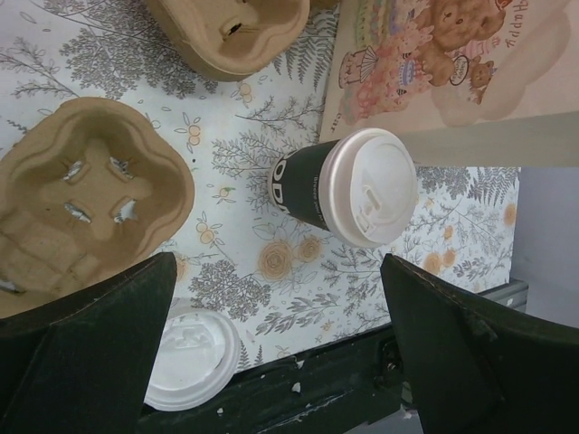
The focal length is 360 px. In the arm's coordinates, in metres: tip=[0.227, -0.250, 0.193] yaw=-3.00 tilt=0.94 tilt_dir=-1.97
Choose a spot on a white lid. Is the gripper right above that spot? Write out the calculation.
White lid: at (197, 356)
Spot straight below the gripper: (178, 229)
Gap right in the picture ≈ 0.028 m
Gap up in the picture ≈ -0.122 m
Picture right, in the arm's axes = (cos(yaw), sin(yaw)) = (cos(-3.00), sin(-3.00)) = (-0.990, -0.141)
Picture up, in the arm's axes = (-sin(yaw), cos(yaw)) = (0.141, -0.990)
Move = gap right · picture right + gap up · picture up = 0.028 · (-0.990, -0.141) + (-0.122) · (0.141, -0.990) = (-0.045, 0.117) m
New position = tip + move = (0.227, -0.250) + (-0.045, 0.117) = (0.182, -0.133) m
Distance to move = √((-0.045)² + 0.117²) = 0.125 m
Lined up (within 0.02 m)? 0.125 ≥ 0.02, so no
